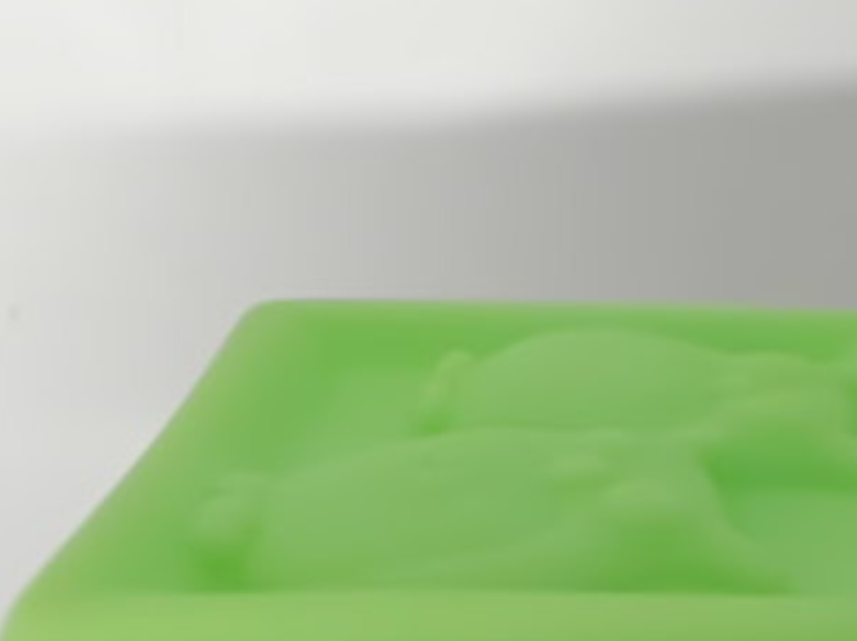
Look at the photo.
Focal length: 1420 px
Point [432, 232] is 0.00 m above the tabletop.
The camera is 0.18 m above the tabletop.
